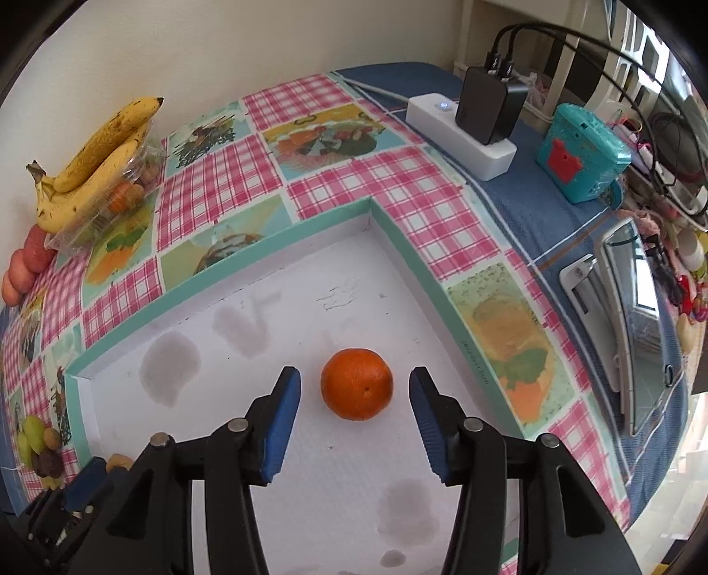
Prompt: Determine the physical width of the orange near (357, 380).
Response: about 3.4 centimetres

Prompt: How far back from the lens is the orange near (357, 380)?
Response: about 11.8 centimetres

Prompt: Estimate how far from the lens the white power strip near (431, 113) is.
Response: about 20.0 centimetres

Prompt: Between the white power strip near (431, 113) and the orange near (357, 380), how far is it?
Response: about 23.9 centimetres

